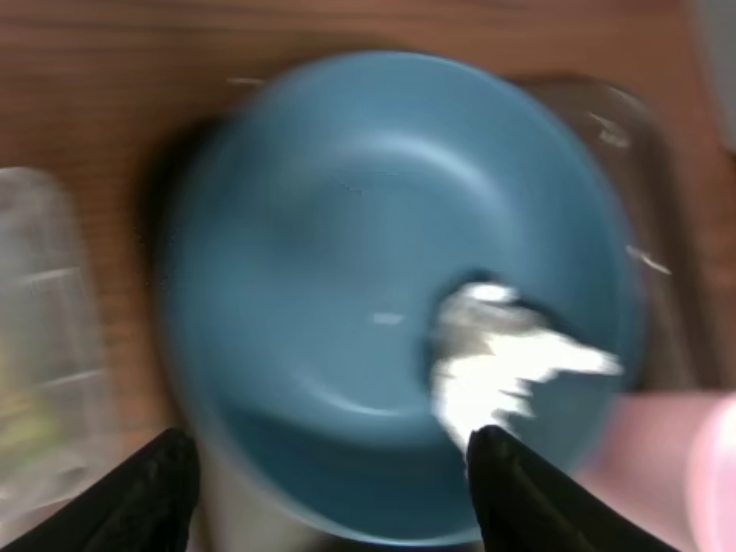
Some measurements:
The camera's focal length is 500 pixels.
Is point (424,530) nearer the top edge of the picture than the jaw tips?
No.
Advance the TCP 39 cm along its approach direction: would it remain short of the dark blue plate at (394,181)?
No.
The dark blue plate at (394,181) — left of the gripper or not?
No.
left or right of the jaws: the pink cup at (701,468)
Right.
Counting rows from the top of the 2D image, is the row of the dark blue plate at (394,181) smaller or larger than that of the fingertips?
Smaller.
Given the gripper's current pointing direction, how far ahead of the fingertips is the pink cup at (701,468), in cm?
Around 6.3 cm.
